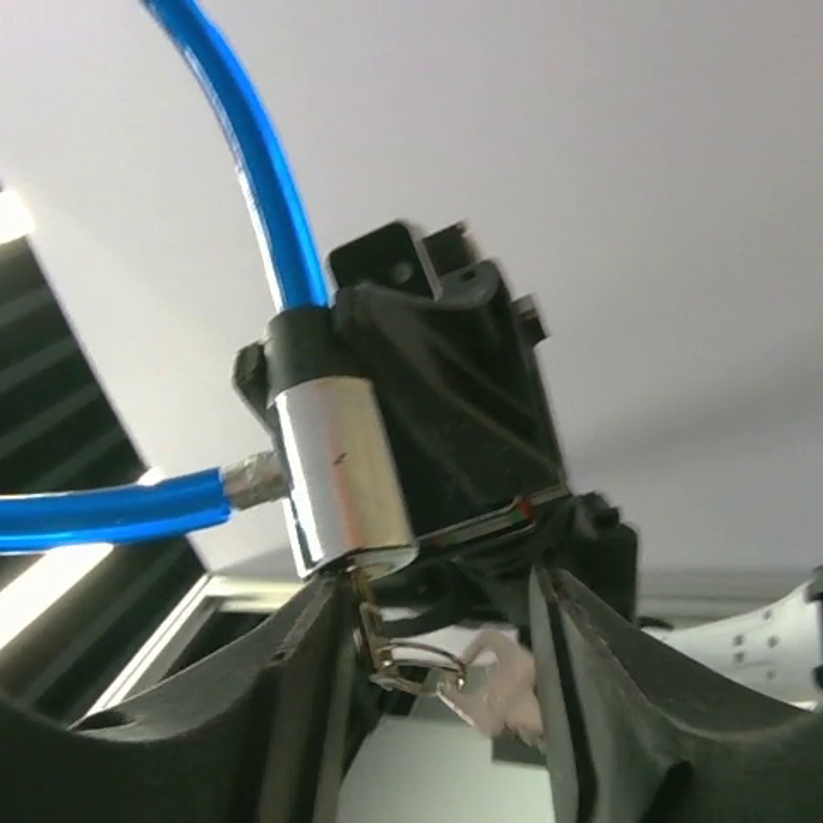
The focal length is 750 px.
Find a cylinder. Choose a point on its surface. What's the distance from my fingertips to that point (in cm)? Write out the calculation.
Where the fingertips would meet: pixel (446, 553), depth ~ 14.8 cm
Cylinder: pixel (336, 472), depth ~ 15.5 cm
Ahead = object depth - fingertip depth = 15.5 - 14.8 = 0.7 cm
Right of the fingertips ~ -2.3 cm
Down from the fingertips ~ -1.6 cm
Total distance = sqrt(ahead**2 + right**2 + down**2) = sqrt(0.7**2 + (-2.3)**2 + (-1.6)**2) = 2.9 cm
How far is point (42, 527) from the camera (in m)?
0.16
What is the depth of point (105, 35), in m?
0.68
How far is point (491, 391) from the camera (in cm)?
22.2
